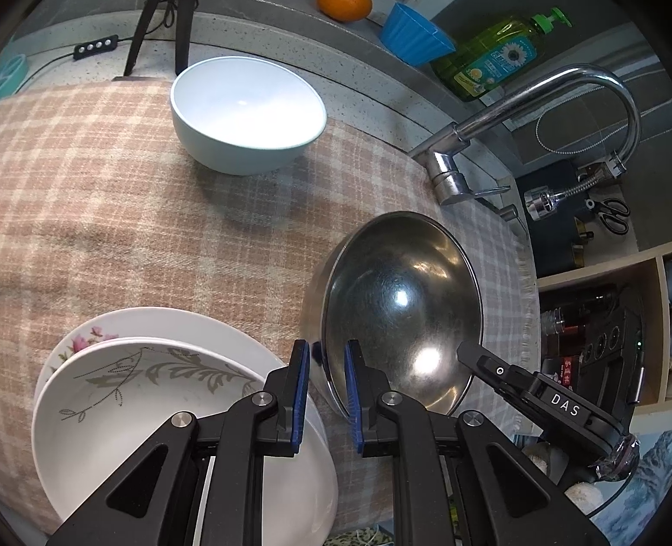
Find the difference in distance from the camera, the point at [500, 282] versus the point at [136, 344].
27.4 cm.
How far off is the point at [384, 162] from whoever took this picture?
27.3 cm.
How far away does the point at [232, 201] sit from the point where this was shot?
17.8 cm.
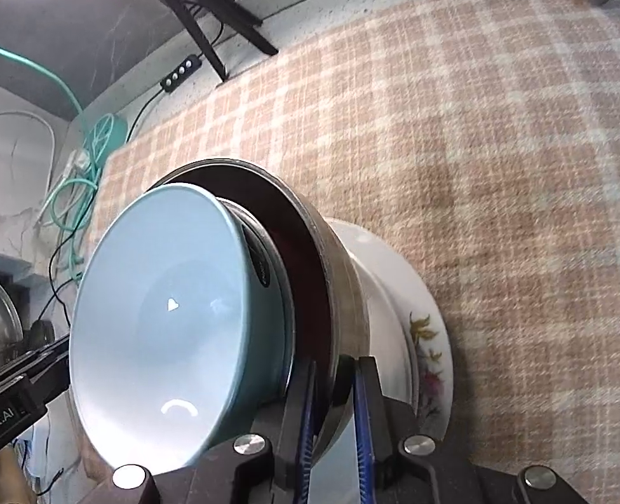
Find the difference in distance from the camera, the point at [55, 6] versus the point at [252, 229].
26.5 cm.
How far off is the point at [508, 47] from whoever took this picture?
24.0 cm.
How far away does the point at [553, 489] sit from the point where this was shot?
5.5 cm.
